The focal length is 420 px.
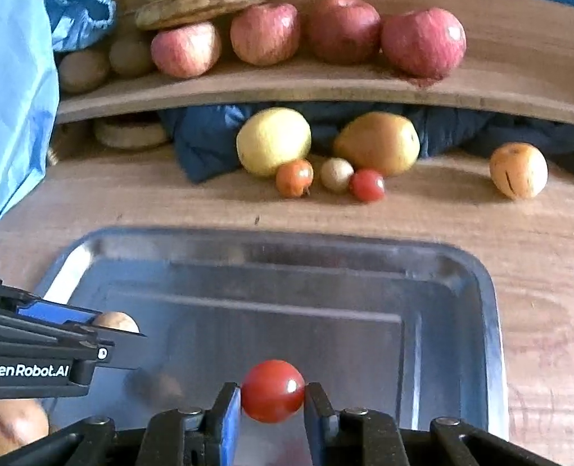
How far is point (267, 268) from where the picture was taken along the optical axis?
0.27m

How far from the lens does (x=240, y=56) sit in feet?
1.15

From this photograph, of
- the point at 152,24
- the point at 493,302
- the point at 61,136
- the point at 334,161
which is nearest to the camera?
the point at 493,302

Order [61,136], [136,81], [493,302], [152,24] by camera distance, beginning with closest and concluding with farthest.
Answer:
[493,302] → [152,24] → [136,81] → [61,136]

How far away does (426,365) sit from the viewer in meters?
0.20

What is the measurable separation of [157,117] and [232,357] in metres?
0.28

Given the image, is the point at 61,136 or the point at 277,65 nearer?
the point at 277,65

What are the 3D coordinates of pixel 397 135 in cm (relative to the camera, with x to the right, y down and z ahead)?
(7.8, -7.1, 28.9)

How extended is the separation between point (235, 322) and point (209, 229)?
0.238 feet

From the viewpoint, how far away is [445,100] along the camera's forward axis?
29.7cm

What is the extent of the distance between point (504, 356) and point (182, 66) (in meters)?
0.33

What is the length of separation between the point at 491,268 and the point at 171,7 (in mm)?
318

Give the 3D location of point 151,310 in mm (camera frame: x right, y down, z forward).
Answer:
(-86, 48, 254)

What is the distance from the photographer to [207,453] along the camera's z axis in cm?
8.9

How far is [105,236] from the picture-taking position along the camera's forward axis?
0.29 meters

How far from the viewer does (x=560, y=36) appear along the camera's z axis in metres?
0.31

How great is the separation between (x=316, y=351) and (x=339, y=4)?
277mm

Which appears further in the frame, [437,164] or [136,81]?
[136,81]

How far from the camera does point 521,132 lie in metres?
0.31

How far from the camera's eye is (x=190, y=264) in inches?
10.94

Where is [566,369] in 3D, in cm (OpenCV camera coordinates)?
(15.6, 6.9, 18.5)

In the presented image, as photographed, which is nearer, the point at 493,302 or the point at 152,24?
the point at 493,302

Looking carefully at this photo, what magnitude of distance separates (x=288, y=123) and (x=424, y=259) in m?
0.14
